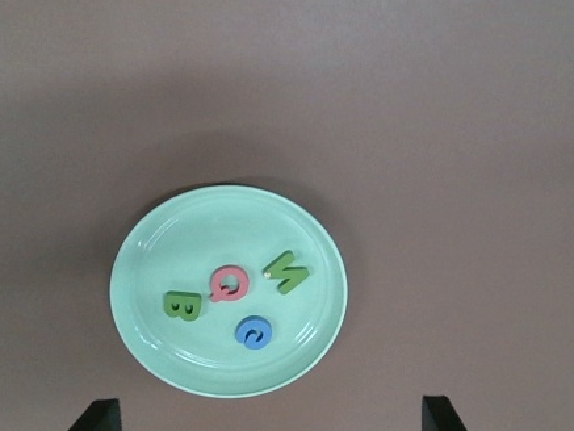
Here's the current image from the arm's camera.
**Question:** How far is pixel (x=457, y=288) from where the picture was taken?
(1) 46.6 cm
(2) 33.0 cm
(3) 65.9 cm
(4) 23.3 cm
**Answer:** 1

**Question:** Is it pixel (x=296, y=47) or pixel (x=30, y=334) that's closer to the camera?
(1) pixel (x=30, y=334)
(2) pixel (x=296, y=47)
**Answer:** 2

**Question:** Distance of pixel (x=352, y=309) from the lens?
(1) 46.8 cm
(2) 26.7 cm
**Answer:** 1

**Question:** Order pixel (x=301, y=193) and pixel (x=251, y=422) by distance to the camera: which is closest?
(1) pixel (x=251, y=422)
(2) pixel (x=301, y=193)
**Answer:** 2

